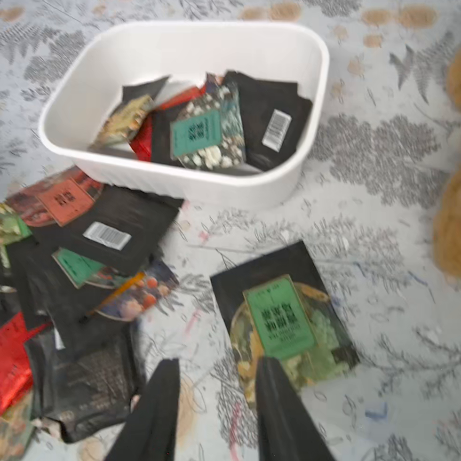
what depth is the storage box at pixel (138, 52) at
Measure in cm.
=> It's about 35.9 centimetres away.
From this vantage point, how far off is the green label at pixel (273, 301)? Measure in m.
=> It's 0.233 metres away.
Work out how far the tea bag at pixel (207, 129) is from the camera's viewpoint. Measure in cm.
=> About 28.0 centimetres.
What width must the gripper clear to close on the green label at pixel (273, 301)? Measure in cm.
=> Around 3.6 centimetres across.
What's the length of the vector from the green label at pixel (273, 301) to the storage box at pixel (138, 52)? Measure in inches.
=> It's about 11.4 inches.
